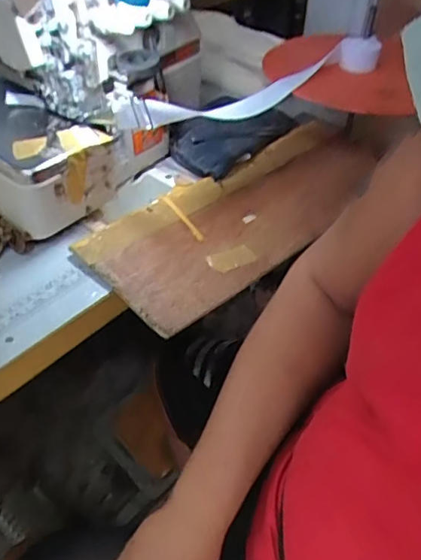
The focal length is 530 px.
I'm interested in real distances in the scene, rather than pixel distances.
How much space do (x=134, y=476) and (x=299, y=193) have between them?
2.289ft

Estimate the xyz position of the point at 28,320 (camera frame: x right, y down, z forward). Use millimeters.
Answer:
(-163, 37, 476)

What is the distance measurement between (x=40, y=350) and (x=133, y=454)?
67.4cm

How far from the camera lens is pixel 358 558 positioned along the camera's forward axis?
27.6 cm

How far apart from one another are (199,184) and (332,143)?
208 mm

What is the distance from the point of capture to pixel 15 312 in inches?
18.92

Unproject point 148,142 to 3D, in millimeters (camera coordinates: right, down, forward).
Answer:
(-73, -163, 631)

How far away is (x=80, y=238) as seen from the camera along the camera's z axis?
54.5cm

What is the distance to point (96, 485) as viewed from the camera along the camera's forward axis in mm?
1022

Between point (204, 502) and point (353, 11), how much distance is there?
951 millimetres

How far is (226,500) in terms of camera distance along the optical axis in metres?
0.413

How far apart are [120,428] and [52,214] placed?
0.682m

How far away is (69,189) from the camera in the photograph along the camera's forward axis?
1.700 ft

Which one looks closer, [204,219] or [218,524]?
[218,524]

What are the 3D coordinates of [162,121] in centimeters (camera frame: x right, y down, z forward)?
(-4.7, -15.6, 52.4)

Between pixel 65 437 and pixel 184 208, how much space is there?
692 millimetres

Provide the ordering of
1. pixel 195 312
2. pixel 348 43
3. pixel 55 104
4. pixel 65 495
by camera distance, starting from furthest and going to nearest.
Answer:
pixel 65 495, pixel 348 43, pixel 55 104, pixel 195 312

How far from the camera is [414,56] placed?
0.253 metres

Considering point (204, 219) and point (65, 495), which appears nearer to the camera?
point (204, 219)

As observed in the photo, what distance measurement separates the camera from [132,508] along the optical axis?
1011mm

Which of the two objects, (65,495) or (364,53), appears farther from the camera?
(65,495)

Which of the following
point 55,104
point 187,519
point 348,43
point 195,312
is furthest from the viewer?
point 348,43

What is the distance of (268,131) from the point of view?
694 mm
